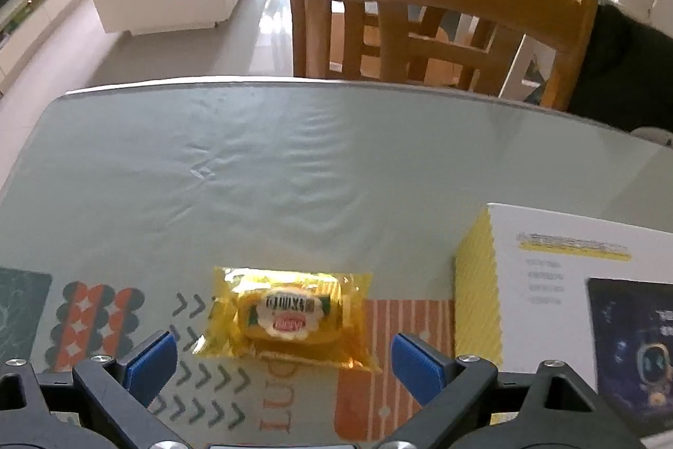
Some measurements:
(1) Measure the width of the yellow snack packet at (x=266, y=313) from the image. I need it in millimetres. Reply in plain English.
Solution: A gripper closing on the yellow snack packet at (x=266, y=313) needs an opening of about 59 millimetres.
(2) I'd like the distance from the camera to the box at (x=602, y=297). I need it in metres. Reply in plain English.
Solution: The depth of the box at (x=602, y=297) is 0.191 metres.
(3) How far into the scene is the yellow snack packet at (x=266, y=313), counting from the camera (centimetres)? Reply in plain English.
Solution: The yellow snack packet at (x=266, y=313) is at a depth of 24.0 centimetres.
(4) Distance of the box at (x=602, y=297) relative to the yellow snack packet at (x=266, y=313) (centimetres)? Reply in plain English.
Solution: Going straight from the yellow snack packet at (x=266, y=313) to the box at (x=602, y=297) covers 22.4 centimetres.
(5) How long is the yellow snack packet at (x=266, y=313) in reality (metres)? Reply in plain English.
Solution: The physical length of the yellow snack packet at (x=266, y=313) comes to roughly 0.100 metres.
